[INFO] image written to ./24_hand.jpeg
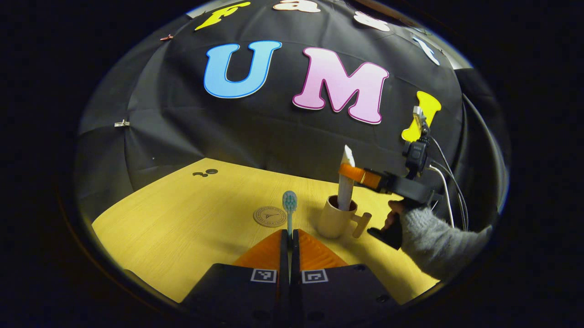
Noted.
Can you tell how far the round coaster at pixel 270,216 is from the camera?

It's about 37.2 cm away.

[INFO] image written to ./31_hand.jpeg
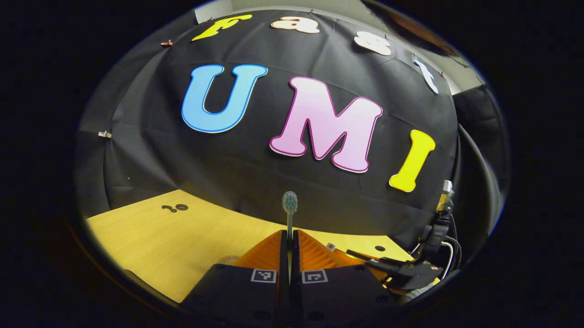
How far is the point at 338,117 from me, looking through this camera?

Somewhere near 44.7 cm.

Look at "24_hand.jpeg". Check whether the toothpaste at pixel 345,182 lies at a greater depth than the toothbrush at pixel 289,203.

Yes

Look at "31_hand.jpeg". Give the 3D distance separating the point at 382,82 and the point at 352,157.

Roughly 39.5 cm.

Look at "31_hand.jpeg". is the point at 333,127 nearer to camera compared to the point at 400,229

Yes

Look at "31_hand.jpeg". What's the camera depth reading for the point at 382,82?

It's about 41.2 cm away.

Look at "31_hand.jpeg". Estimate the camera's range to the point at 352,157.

It's 47.5 cm away.

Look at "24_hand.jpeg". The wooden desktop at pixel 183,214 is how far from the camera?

It's 28.7 cm away.

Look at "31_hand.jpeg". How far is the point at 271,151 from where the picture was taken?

47.3 cm or so.

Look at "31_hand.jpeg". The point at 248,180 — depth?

Maybe 50.7 cm.

